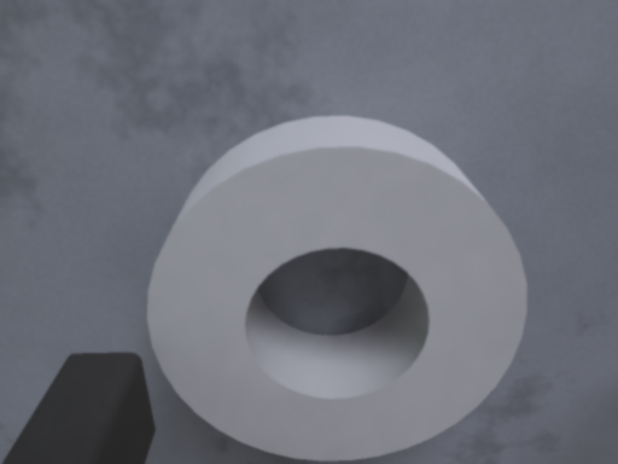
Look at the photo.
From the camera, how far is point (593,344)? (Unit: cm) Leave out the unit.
11.5
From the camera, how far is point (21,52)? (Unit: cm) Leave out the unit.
8.6
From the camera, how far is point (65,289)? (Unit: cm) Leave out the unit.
10.7
